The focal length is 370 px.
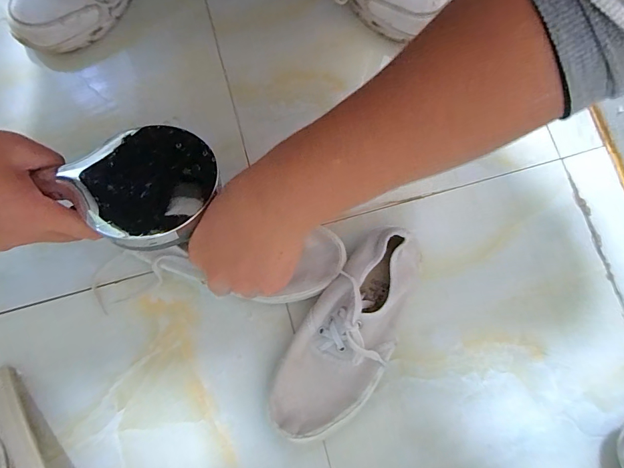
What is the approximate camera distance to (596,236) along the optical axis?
355 millimetres

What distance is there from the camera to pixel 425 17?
13.83 inches

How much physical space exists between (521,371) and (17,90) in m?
0.554

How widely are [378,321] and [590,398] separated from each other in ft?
0.679

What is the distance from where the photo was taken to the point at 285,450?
0.320 metres

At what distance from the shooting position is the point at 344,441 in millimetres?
324

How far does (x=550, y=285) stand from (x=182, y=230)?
1.087ft

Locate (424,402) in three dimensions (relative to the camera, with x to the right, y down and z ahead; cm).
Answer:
(10.0, 15.0, 33.0)

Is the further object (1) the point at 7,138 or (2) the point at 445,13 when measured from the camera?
(1) the point at 7,138

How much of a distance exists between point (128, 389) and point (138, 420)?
2.8 centimetres

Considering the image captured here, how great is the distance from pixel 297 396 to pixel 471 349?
16.2cm

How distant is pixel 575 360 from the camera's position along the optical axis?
335 millimetres

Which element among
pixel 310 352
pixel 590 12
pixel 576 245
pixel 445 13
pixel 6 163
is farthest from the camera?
pixel 576 245

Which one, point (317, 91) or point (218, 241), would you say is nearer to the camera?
point (218, 241)

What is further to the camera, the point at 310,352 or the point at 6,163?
the point at 310,352

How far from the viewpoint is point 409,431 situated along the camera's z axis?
0.326 m

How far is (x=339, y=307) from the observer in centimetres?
31.2

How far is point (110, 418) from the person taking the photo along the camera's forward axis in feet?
1.057

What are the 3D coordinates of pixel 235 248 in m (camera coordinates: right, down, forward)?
(-0.051, 0.009, 0.244)

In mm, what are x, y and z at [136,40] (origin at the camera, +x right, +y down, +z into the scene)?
(-187, -206, 396)

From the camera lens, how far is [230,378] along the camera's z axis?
332 millimetres

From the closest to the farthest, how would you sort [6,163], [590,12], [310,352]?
[590,12], [6,163], [310,352]

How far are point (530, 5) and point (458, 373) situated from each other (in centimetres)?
29.0
